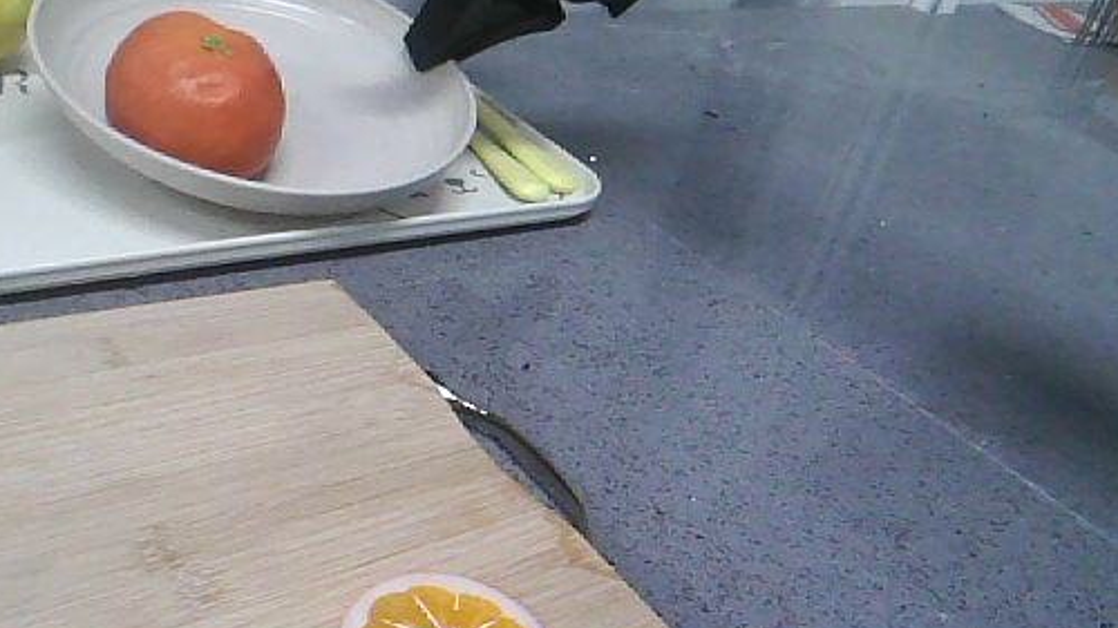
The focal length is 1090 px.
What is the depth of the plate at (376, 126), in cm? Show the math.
True size ≈ 20.1 cm
Edge pixels: (57, 99), (472, 99)
Apparent size = 472 - 57 = 415 px
Depth = focal length × true size / apparent size = 1090 × 20.1 / 415 = 52.8 cm
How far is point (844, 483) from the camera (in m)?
0.431
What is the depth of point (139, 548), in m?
0.309
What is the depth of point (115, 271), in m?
0.425
